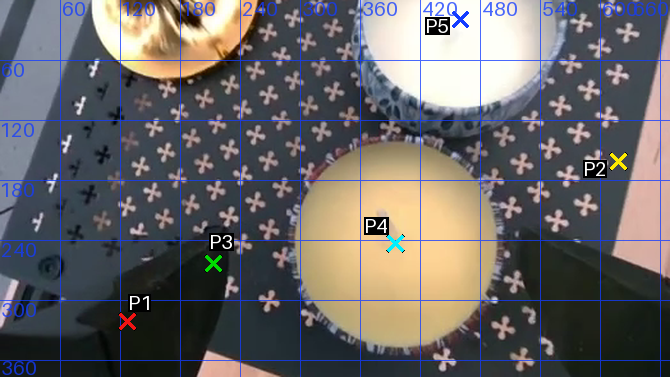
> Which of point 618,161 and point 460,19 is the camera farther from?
Point 618,161 is the farther one.
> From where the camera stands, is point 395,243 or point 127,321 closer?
Point 127,321, it seems.
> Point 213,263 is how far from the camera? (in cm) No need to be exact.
9 cm from the camera.
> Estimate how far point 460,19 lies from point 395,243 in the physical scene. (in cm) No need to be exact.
The distance is about 7 cm.
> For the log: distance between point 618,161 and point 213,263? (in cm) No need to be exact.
Roughly 14 cm in a straight line.
